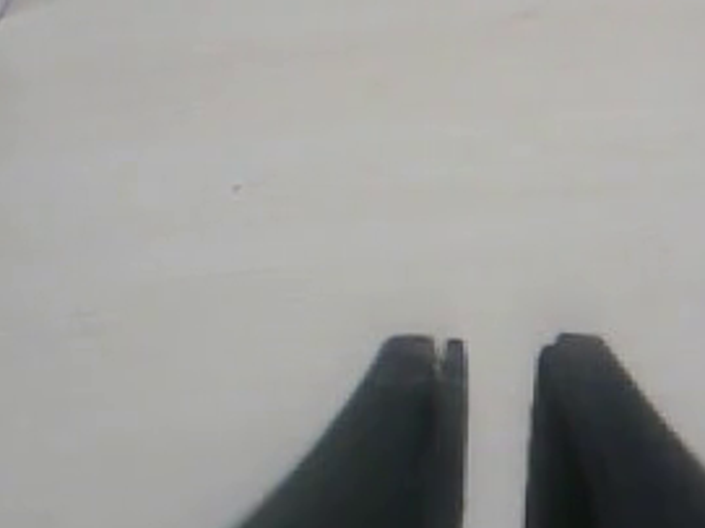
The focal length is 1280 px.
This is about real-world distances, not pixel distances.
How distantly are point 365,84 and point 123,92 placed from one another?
0.335 ft

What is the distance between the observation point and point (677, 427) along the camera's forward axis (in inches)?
14.22

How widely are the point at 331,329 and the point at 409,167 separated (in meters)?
0.091

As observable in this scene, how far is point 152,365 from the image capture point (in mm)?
414

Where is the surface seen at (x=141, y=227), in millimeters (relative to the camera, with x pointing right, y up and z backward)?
(-75, 14, -473)

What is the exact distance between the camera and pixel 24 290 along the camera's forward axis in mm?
453

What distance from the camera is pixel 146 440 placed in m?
0.389

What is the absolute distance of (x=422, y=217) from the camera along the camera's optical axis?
1.493 feet

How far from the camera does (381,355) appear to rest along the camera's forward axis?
401mm

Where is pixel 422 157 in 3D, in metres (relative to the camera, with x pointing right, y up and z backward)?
(0.026, 0.040, -0.484)

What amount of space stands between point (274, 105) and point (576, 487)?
0.448 metres

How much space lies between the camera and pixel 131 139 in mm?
521

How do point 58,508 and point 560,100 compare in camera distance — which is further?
point 560,100

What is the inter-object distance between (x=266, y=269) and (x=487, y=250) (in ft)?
0.248

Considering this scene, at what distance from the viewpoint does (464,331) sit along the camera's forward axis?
0.405m

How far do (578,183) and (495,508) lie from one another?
151 millimetres

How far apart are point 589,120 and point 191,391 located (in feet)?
0.623

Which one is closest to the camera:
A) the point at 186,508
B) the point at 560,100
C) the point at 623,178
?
the point at 186,508

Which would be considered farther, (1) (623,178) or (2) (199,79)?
(2) (199,79)

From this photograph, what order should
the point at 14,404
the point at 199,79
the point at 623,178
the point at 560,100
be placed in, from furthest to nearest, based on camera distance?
the point at 199,79, the point at 560,100, the point at 623,178, the point at 14,404

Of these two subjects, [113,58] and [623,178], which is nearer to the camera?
[623,178]

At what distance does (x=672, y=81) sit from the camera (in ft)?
1.655

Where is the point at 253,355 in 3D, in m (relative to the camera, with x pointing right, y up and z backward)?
(-0.030, -0.028, -0.411)
